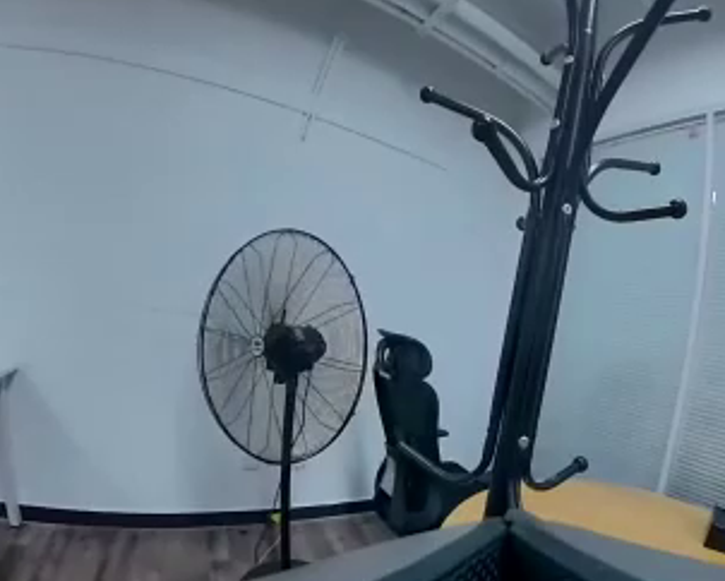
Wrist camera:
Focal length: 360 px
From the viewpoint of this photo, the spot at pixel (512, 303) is 35.1 centimeters away.
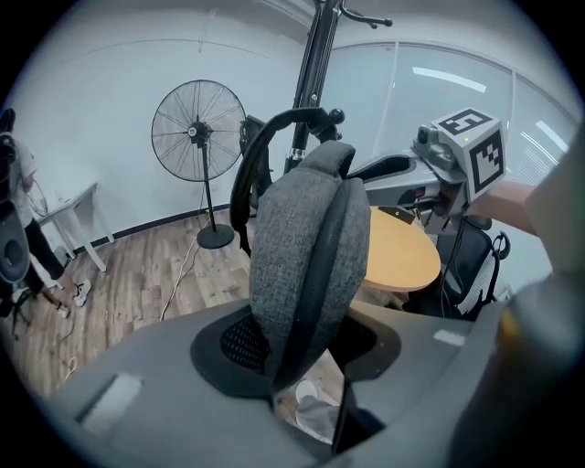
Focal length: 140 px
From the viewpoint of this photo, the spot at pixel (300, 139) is 25.6 centimeters away.
